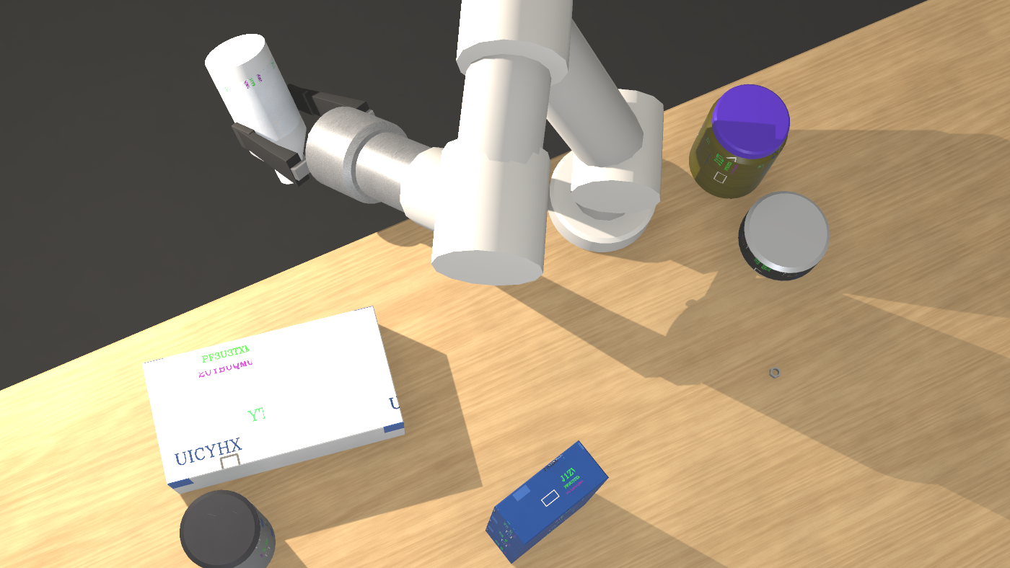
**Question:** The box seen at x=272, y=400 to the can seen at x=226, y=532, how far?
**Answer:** about 140 millimetres

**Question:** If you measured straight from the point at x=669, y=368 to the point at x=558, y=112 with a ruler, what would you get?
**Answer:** about 335 millimetres

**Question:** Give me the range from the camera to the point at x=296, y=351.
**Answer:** about 1179 millimetres

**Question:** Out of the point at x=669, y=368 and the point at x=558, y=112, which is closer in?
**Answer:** the point at x=558, y=112

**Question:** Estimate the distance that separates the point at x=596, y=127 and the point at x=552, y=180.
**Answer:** about 209 millimetres

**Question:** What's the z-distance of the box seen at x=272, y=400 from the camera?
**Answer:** about 1165 millimetres

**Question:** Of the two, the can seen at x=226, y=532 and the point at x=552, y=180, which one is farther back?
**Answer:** the point at x=552, y=180

